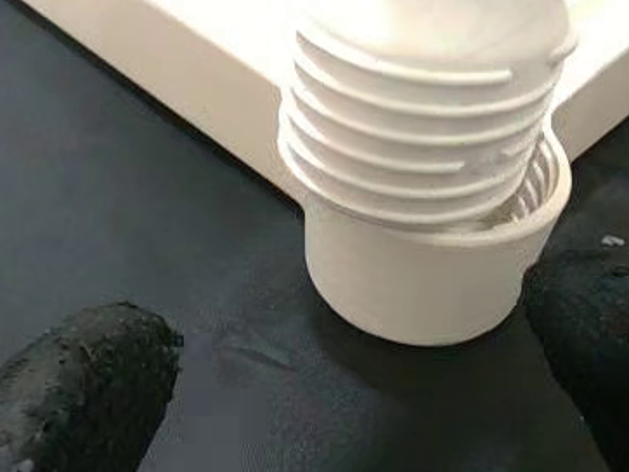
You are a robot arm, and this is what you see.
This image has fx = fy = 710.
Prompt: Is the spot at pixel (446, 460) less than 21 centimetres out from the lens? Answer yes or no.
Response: yes

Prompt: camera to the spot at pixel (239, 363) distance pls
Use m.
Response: 0.16 metres

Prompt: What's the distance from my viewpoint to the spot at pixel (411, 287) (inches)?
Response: 6 inches

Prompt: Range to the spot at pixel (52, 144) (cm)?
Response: 21 centimetres

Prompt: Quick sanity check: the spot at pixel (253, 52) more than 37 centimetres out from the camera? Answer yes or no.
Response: no

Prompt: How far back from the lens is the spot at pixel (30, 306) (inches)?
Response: 7 inches

